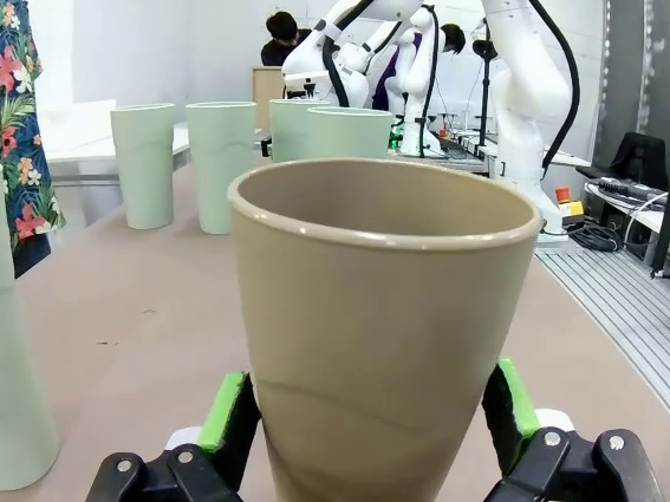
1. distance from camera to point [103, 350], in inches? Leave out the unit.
11.3
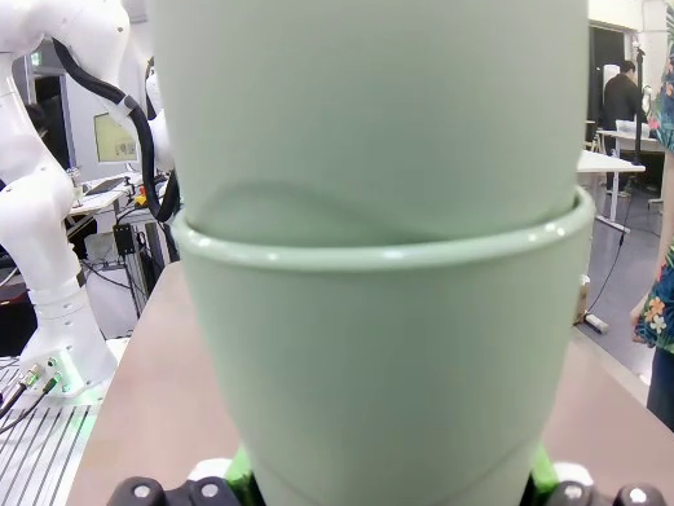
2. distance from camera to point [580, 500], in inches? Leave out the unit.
3.2
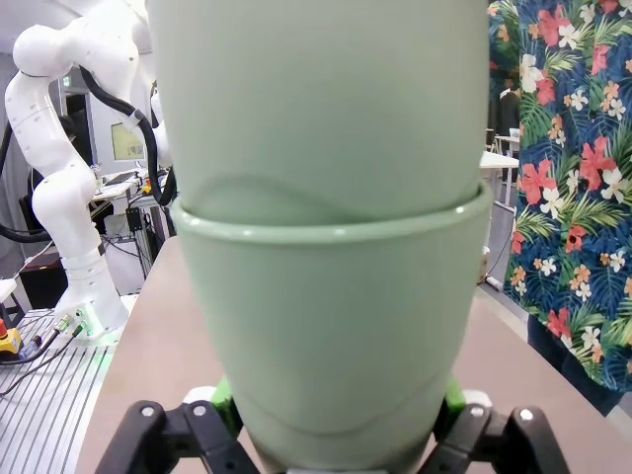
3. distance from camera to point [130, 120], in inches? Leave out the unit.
26.3
